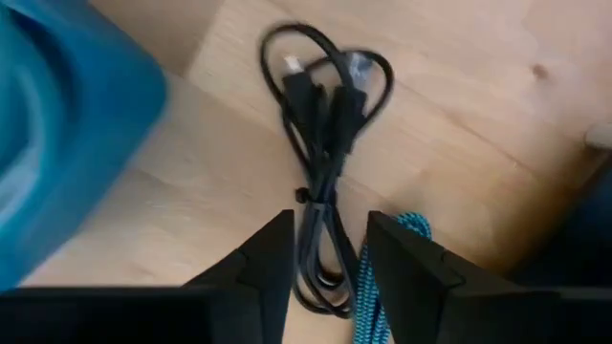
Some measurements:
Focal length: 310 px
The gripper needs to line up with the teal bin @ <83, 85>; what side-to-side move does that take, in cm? 6.2 left
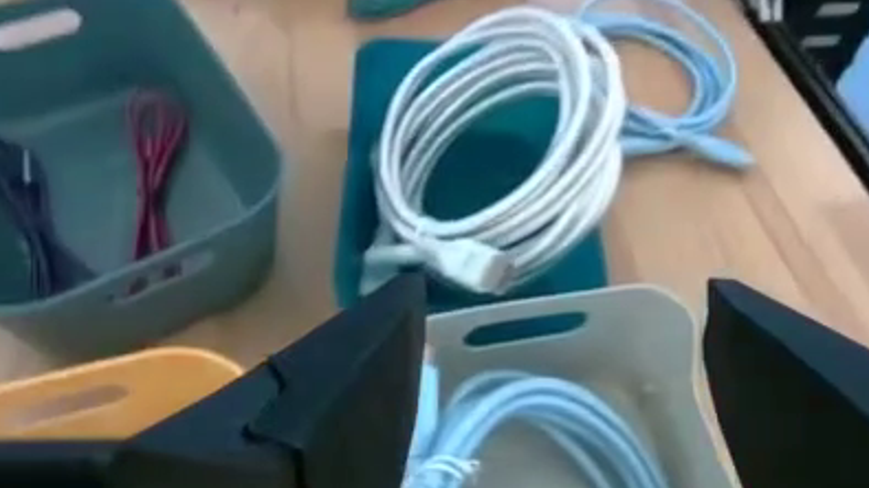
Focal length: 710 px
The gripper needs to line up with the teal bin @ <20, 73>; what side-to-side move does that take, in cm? 29.0 left
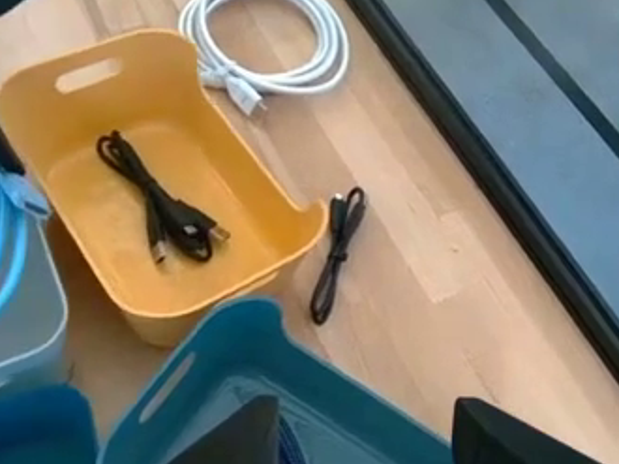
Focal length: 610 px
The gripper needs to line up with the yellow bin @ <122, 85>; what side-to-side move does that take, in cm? 15.0 left
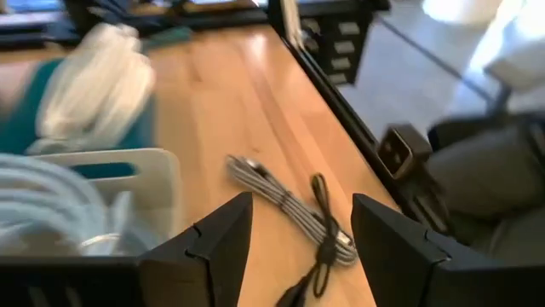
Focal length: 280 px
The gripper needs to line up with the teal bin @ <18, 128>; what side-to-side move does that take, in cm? 26.7 left
